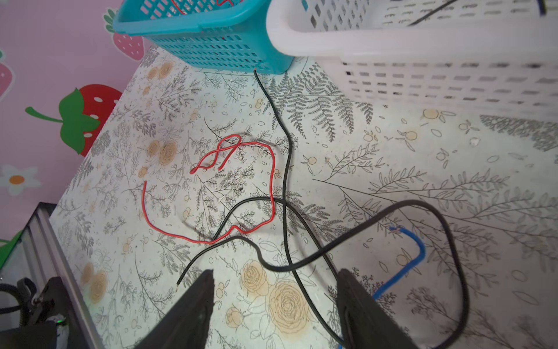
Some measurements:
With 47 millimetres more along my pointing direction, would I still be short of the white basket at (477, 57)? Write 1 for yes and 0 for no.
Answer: 0
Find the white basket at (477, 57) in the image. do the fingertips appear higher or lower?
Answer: Lower.
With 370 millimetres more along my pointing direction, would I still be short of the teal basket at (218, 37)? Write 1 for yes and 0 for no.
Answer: 0
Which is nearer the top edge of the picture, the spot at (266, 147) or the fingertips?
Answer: The spot at (266, 147).
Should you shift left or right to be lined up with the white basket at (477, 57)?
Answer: Right.
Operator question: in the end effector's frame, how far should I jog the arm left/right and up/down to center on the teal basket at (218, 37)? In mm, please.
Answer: 56 millimetres to the left; 111 millimetres up.
